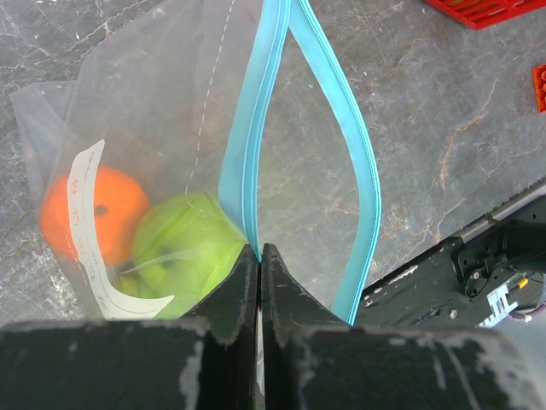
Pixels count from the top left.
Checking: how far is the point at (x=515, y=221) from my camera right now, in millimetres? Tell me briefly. From the lens, the point at (x=515, y=221) is about 480 mm away.
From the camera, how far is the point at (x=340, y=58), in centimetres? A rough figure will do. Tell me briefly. The z-distance from the camera to the point at (x=340, y=58) is 40 cm.
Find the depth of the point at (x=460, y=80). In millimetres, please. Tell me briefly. From the lens, the point at (x=460, y=80) is about 469 mm away.
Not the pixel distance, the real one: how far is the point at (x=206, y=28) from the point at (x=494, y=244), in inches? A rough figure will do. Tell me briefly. Straight-line distance, the point at (x=206, y=28) to the point at (x=494, y=244): 17 in.
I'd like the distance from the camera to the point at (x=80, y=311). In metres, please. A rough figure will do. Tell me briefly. The point at (x=80, y=311) is at a depth of 0.30 m.
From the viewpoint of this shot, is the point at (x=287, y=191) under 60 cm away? Yes
